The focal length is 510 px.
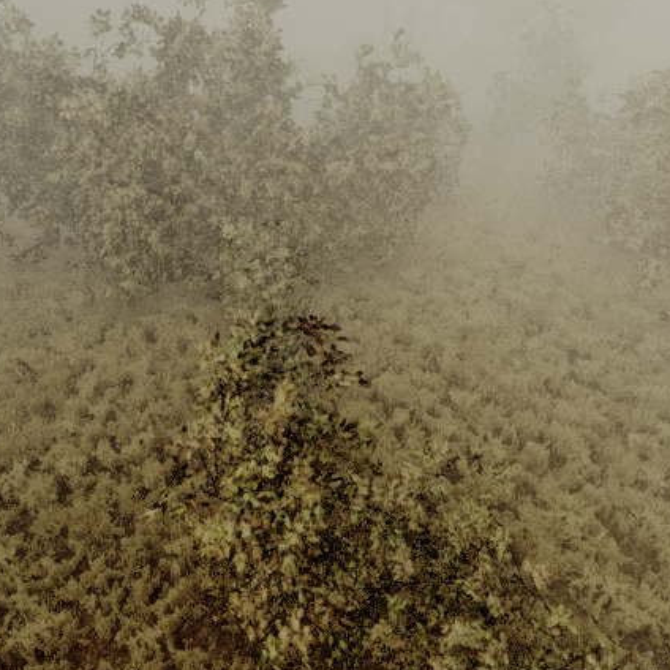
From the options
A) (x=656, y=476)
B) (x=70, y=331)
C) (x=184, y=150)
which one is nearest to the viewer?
(x=656, y=476)

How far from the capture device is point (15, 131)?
11406 millimetres

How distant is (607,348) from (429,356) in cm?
403

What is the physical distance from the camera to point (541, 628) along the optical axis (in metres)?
4.57

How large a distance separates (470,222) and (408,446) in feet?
31.2

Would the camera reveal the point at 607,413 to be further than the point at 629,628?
Yes

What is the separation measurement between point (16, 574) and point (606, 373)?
35.8 feet

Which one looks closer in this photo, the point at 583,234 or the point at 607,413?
the point at 607,413

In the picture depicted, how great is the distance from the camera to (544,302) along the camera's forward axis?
38.9 feet

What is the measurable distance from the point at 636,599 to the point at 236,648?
16.6ft

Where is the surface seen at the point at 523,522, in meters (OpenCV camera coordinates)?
(2.64, 2.54, 7.47)

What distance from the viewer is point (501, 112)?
70.1ft

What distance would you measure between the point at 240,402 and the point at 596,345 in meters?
8.98

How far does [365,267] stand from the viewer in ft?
46.7

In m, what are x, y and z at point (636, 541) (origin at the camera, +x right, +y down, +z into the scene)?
(4.42, 2.95, 7.88)

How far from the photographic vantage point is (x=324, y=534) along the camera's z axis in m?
5.58

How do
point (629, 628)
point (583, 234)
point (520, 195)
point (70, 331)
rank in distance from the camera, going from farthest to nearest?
point (520, 195)
point (583, 234)
point (70, 331)
point (629, 628)

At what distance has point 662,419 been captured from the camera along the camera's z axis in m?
9.76

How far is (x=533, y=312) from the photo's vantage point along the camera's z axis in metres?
12.0

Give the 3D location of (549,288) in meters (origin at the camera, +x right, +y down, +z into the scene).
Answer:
(5.29, -1.23, 12.44)

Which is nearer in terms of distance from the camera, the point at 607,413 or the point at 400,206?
the point at 607,413

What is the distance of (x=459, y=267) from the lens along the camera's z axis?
13.9 metres
